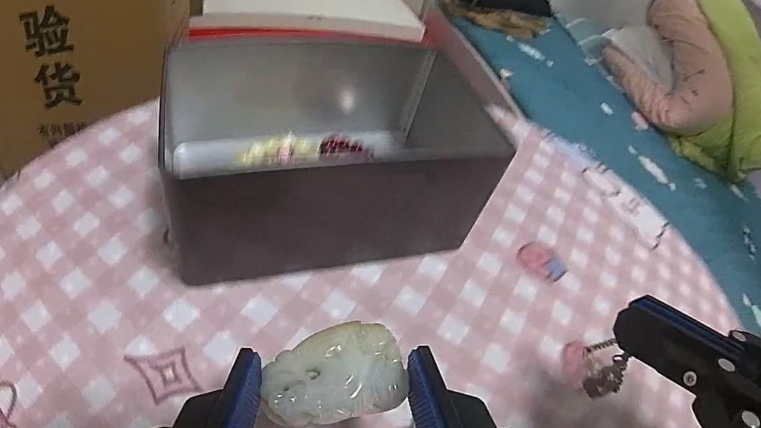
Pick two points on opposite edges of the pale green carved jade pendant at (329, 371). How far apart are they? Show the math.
Actual span ≈ 2.8 cm
Endpoints: (320, 330), (341, 421)
Span in the image = √((341 − 320)² + (421 − 330)²) = 93 px
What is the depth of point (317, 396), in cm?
11.7
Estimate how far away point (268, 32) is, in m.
1.07
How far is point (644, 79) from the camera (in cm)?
108.7
